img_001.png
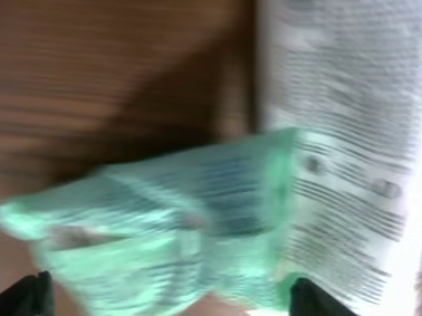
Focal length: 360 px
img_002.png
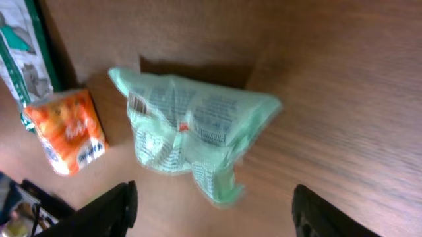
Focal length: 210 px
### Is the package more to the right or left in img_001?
Right

